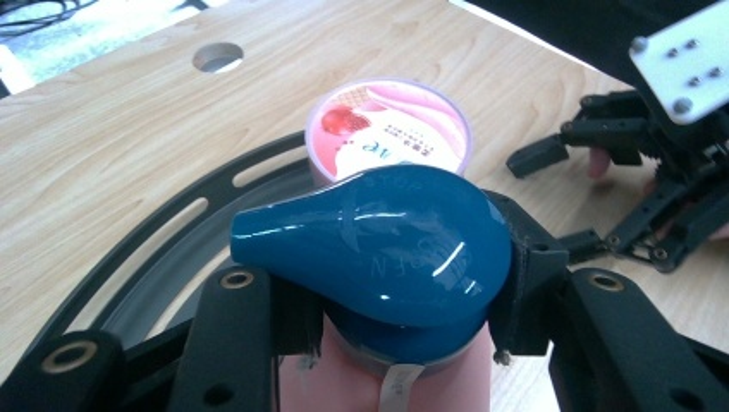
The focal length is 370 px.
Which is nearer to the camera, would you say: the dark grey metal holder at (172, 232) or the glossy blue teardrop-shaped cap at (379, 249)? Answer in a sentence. Of the dark grey metal holder at (172, 232) and the glossy blue teardrop-shaped cap at (379, 249), the camera is closer to the glossy blue teardrop-shaped cap.
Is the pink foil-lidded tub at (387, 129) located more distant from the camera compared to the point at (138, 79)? no
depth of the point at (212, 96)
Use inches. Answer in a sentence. The point at (212, 96) is at a depth of 13.3 in.
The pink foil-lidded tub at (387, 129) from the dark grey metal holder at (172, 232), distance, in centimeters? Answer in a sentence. The estimated distance from the dark grey metal holder at (172, 232) to the pink foil-lidded tub at (387, 129) is 15.6 cm.
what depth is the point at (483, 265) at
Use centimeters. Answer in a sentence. Seen from the camera, the point at (483, 265) lies at a depth of 7.4 cm.
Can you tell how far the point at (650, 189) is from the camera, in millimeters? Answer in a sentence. The z-distance from the camera to the point at (650, 189) is 223 mm.
